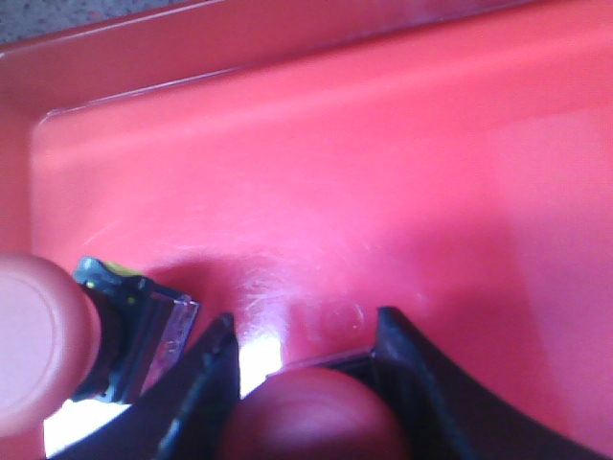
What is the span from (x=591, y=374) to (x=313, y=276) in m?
0.096

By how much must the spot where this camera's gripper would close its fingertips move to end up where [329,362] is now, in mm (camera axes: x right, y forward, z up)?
(6, 47, -18)

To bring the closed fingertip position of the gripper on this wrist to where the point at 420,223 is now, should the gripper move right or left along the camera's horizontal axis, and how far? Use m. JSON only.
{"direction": "right", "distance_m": 0.039}

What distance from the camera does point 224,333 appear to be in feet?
0.328

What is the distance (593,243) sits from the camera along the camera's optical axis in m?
0.164

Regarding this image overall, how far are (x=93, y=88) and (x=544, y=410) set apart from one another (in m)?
0.201

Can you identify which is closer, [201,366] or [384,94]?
[201,366]

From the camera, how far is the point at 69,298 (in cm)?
10.2

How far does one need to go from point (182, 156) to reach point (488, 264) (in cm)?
12.3

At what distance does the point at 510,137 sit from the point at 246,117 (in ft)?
0.330

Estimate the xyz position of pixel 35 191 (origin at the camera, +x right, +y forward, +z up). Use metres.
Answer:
(-0.109, 0.193, 0.011)

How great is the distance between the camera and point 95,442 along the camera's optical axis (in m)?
0.066

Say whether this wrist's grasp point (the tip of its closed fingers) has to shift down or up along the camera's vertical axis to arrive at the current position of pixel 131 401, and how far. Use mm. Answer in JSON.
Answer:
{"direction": "down", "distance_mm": 22}

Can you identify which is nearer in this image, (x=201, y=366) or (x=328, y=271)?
(x=201, y=366)

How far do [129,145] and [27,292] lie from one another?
0.338 feet

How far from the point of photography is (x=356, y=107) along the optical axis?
0.185m

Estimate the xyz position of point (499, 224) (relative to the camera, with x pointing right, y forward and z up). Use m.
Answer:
(0.070, 0.169, -0.002)

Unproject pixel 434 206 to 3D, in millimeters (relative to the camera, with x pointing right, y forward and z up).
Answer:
(48, 173, 5)

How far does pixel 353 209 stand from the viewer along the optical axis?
0.578 ft

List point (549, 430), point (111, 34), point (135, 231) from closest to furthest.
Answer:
point (549, 430) → point (111, 34) → point (135, 231)

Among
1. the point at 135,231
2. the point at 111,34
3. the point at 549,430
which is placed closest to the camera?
the point at 549,430

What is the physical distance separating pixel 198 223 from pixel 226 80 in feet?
0.197

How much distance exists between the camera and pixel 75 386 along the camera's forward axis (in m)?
0.102

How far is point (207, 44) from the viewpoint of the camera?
6.92 inches

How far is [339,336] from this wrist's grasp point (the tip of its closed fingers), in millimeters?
52

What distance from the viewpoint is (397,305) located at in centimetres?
16.7

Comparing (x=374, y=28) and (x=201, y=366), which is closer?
(x=201, y=366)
